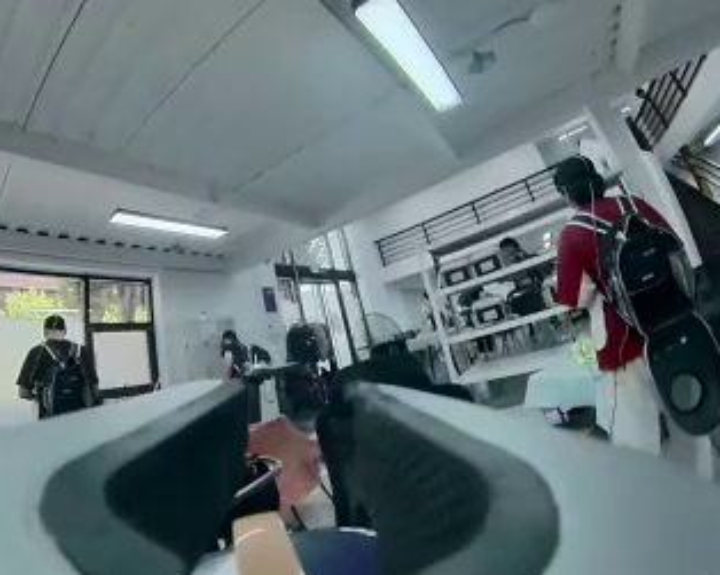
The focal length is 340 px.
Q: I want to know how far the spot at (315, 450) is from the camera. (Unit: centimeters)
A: approximately 232.9cm
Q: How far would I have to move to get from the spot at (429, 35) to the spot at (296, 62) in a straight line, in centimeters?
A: approximately 90.3cm
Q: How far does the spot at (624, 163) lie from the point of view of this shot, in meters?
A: approximately 2.678m
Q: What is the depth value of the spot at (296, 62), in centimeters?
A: approximately 182.3cm
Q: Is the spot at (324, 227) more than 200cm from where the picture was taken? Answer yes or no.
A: yes
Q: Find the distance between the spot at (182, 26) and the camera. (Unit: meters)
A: approximately 1.308m
